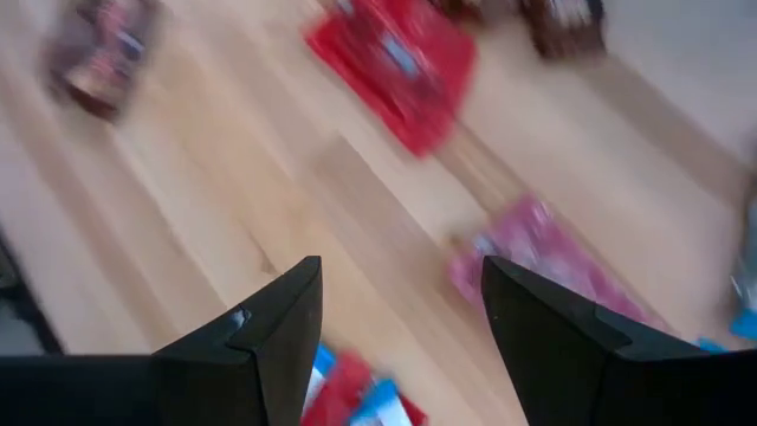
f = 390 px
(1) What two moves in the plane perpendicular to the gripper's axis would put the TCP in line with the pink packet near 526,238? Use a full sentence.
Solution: Aligning the claw with the pink packet near 526,238 in gripper coordinates takes 6.6 cm right and 2.7 cm down.
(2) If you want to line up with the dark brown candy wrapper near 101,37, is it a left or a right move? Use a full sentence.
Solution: With the gripper as reference, the dark brown candy wrapper near 101,37 sits to the left.
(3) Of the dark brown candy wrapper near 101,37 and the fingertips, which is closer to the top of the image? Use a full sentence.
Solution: The dark brown candy wrapper near 101,37 is closer to the top edge than the fingertips.
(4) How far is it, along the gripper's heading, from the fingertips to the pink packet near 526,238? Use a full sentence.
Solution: Counting only the direction the gripper points, the pink packet near 526,238 is ahead of the jaw tips by 8.6 cm.
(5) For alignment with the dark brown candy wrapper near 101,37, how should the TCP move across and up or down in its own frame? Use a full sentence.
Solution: To center the dark brown candy wrapper near 101,37 on the tool axis, the gripper moves 20.8 cm left and 7.6 cm up.
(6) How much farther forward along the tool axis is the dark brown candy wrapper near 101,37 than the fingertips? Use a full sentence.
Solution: The remaining forward travel before the fingers are even with the dark brown candy wrapper near 101,37 is 20.2 cm.
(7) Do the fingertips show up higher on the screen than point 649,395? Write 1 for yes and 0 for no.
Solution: 1.
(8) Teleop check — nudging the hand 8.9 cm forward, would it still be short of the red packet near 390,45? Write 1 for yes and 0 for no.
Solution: 1
